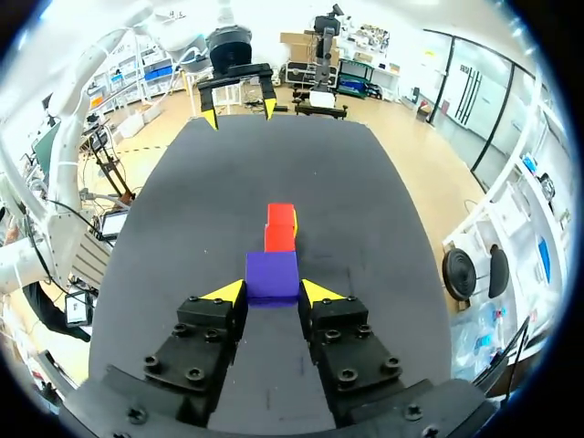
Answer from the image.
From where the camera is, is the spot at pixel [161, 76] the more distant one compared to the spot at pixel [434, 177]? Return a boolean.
true

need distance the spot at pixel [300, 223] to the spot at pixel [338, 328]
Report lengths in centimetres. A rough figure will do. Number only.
29

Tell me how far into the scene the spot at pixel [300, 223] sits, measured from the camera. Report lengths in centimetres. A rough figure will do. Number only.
35

